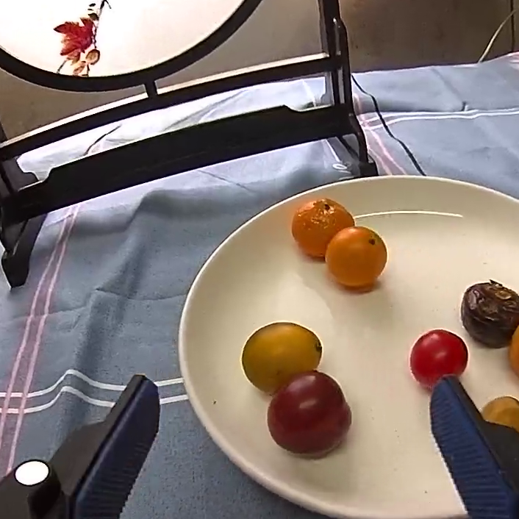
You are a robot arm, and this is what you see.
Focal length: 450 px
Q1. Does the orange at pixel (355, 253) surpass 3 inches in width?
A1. No.

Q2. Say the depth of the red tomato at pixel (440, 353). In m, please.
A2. Roughly 0.214 meters.

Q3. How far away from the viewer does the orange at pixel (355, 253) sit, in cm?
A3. Approximately 27.6 centimeters.

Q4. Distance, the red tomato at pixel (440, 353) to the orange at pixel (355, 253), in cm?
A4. About 8.8 centimeters apart.

